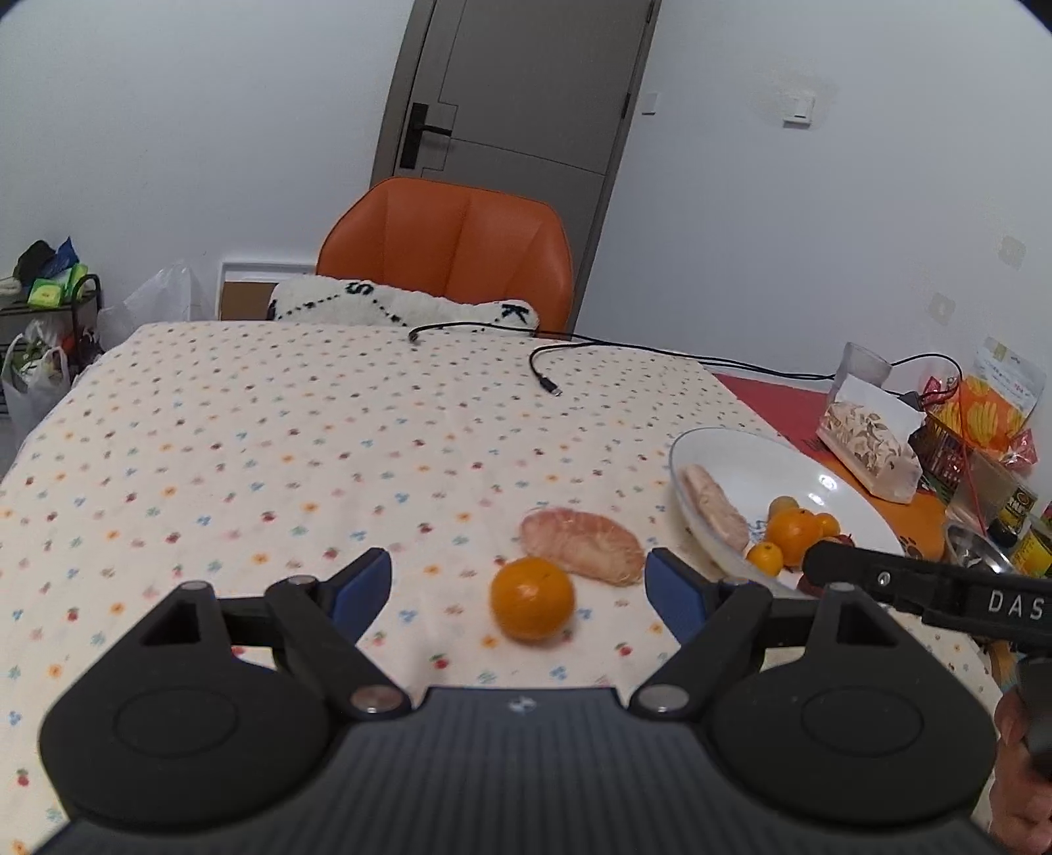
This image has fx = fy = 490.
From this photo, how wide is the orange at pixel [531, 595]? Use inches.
1.5 inches
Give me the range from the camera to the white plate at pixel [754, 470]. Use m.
0.375 meters
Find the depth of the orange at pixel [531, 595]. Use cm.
20.2 centimeters
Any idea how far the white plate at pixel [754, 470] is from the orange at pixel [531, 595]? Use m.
0.261 meters
